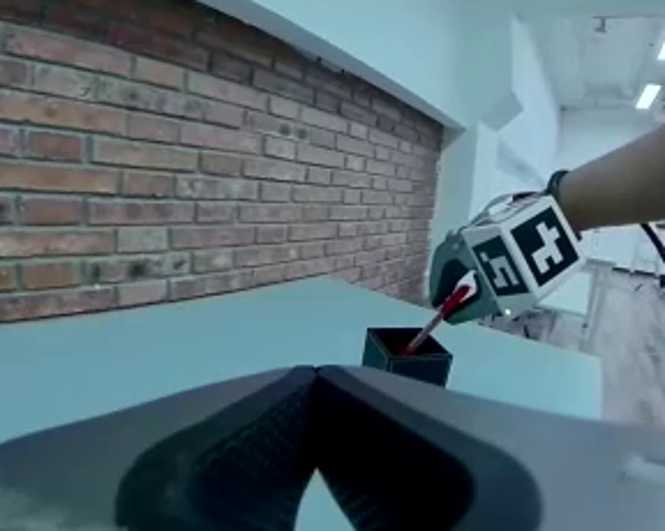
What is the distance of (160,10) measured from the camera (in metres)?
0.509

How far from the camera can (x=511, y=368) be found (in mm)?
634

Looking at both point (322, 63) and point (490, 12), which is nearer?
point (322, 63)

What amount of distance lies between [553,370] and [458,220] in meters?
1.119

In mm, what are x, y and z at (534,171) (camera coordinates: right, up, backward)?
(2176, 914, -3402)

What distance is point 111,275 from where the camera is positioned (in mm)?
602

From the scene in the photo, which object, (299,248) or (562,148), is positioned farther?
(562,148)

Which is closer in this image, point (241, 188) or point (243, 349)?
point (243, 349)

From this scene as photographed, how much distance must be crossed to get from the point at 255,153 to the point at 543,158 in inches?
162.51

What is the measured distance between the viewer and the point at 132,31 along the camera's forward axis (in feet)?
1.594

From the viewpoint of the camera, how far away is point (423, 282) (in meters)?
1.802

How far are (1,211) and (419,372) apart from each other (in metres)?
0.657

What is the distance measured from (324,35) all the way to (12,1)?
0.645m

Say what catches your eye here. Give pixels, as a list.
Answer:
- holder (407, 354)

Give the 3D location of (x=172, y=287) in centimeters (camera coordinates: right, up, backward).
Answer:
(-34.1, -5.6, -71.3)

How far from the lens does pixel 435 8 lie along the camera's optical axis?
1.094m

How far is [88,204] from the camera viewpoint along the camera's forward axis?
532mm

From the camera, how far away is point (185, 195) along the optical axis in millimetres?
682
